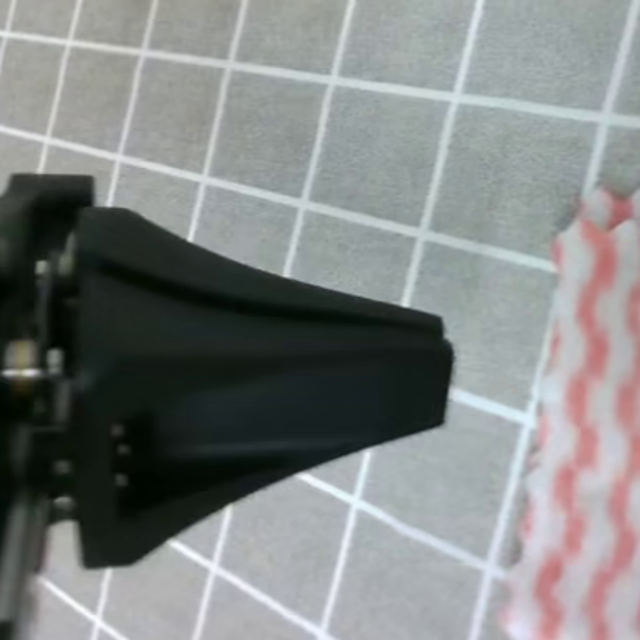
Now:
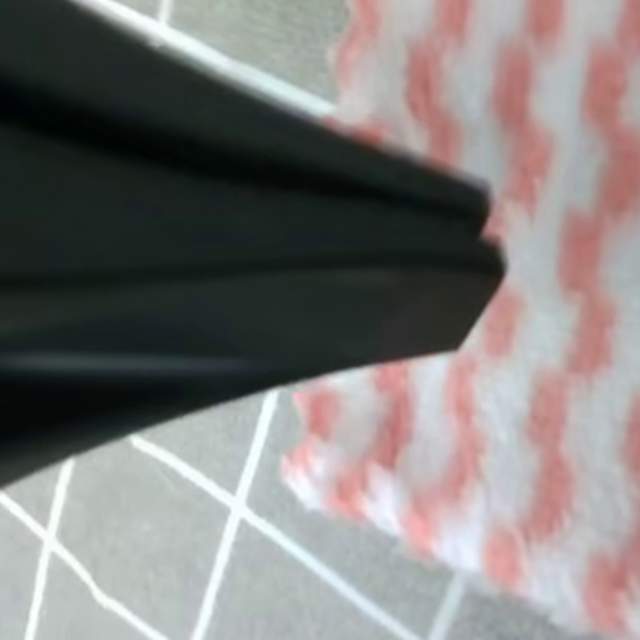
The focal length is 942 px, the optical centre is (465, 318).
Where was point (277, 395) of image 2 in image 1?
[482, 608]
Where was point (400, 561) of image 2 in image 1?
out of view
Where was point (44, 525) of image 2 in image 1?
out of view
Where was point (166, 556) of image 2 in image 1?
out of view
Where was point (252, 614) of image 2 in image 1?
out of view
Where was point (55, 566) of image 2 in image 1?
out of view
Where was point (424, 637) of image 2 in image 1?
out of view
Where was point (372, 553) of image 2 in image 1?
out of view
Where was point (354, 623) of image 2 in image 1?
out of view
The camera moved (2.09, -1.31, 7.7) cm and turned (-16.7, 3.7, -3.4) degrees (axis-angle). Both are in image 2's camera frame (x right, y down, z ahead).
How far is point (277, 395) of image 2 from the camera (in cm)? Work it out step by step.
In image 1: (482, 608)
Lens distortion: small
With the camera's turn undone = (482, 608) rotated by (16.7, -3.7, 3.4) degrees = (413, 324)
Disparity in x = 413 - 277 = 136 px
Pixels from centre = 413 - 465 = -52 px
Depth = (focal length × move right - pixels from centre × move ahead) / disparity = (942 × 2.09 - (-52) × 7.7) / 136 = (1968.78 - (-400.4)) / 136 = 2369.18 / 136 = 17.4 cm
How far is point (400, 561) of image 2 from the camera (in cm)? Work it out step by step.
In image 1: out of view, so can't triangulate
Depth by eye ≈ 16.4 cm
